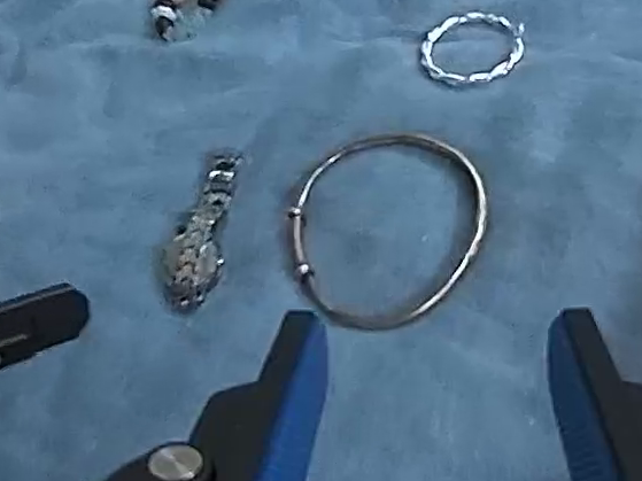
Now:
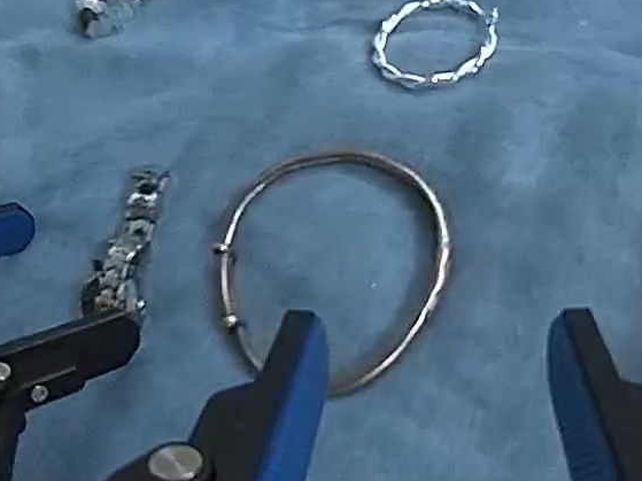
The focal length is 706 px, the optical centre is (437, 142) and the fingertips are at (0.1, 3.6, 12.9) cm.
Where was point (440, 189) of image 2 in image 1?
[478, 163]
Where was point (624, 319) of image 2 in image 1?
[624, 260]
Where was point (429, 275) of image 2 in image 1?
[469, 230]
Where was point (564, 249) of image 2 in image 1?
[578, 209]
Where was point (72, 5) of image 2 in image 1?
[147, 13]
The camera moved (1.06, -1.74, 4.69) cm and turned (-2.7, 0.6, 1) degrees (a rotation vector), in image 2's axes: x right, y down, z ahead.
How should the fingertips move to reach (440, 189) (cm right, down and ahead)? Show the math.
Match in image 1: (478, 163)
Lens distortion: small
Corrected for the turn = (478, 163) rotated by (2.7, -0.6, -1) degrees = (471, 129)
Shift in y = 129 - 189 = -60 px
Pixels from centre = 129 - 142 = -13 px
Depth = (focal length * move down - pixels from centre * move ahead) / shift = (706 * (-1.74) - (-13) * 4.69) / (-60) = (-1228.44 - (-60.97)) / (-60) = -1167.47 / (-60) = 19.5 cm
Right of the camera = (x - centre x) * depth / focal length = (440 - 437) * 19.5 / 706 = 0.1 cm
Down from the camera = (y - centre y) * depth / focal length = (189 - 142) * 19.5 / 706 = 1.3 cm
Offset = (right, down, depth) - fingertips = (0.1, 1.3, 19.5) - (0.1, 3.6, 12.9) = (0.0, -2.3, 6.6) cm
Between the fingers? no
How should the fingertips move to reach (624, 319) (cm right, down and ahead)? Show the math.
Match in image 1: (624, 260)
Lens distortion: small
Corrected for the turn = (624, 260) rotated by (2.7, -0.6, -1) degrees = (617, 223)
Shift in y = 223 - 319 = -96 px
Pixels from centre = 223 - 142 = 81 px
Depth = (focal length * move down - pixels from centre * move ahead) / shift = (706 * (-1.74) - 81 * 4.69) / (-96) = (-1228.44 - 379.89) / (-96) = -1608.33 / (-96) = 16.8 cm
Right of the camera: about 4.7 cm
Down from the camera: about 4.4 cm
Offset = (right, down, depth) - fingertips = (4.7, 4.4, 16.8) - (0.1, 3.6, 12.9) = (4.6, 0.8, 3.9) cm
Between the fingers? no
